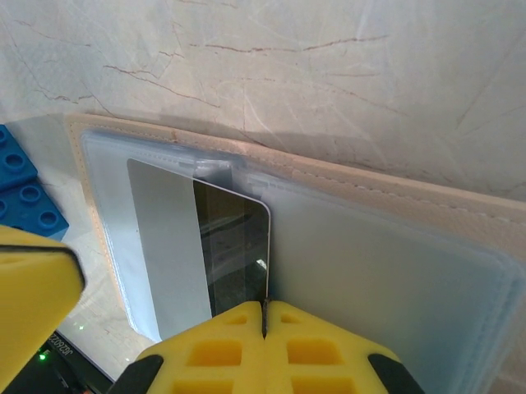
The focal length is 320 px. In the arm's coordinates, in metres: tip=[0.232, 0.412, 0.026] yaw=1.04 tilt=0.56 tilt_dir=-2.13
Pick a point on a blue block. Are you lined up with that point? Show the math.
Blue block: at (21, 193)
Spot straight below the gripper: (277, 303)
Gap right in the image ~ -0.148 m
Gap up in the image ~ 0.005 m
Image right, in the arm's axes = (cos(yaw), sin(yaw)) = (cos(1.04), sin(1.04)) = (0.506, 0.862)
Image up, in the arm's axes = (-sin(yaw), cos(yaw)) = (-0.862, 0.506)
Move = gap right * image right + gap up * image up = -0.148 * (0.506, 0.862) + 0.005 * (-0.862, 0.506) = (-0.079, -0.125) m
Target = tip + move = (0.232, 0.412) + (-0.079, -0.125) = (0.153, 0.287) m
Length of the move = sqrt((-0.079)**2 + (-0.125)**2) = 0.148 m
Lined up (within 0.02 m)? 0.148 >= 0.02, so no
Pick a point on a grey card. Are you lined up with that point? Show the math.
Grey card: at (168, 246)
Spot straight below the gripper: (277, 303)
Gap right in the image ~ -0.046 m
Gap up in the image ~ 0.004 m
Image right, in the arm's axes = (cos(yaw), sin(yaw)) = (cos(1.04), sin(1.04)) = (0.506, 0.862)
Image up, in the arm's axes = (-sin(yaw), cos(yaw)) = (-0.862, 0.506)
Move = gap right * image right + gap up * image up = -0.046 * (0.506, 0.862) + 0.004 * (-0.862, 0.506) = (-0.027, -0.038) m
Target = tip + move = (0.232, 0.412) + (-0.027, -0.038) = (0.205, 0.374) m
Length of the move = sqrt((-0.027)**2 + (-0.038)**2) = 0.047 m
Lined up (within 0.02 m)? 0.047 >= 0.02, so no
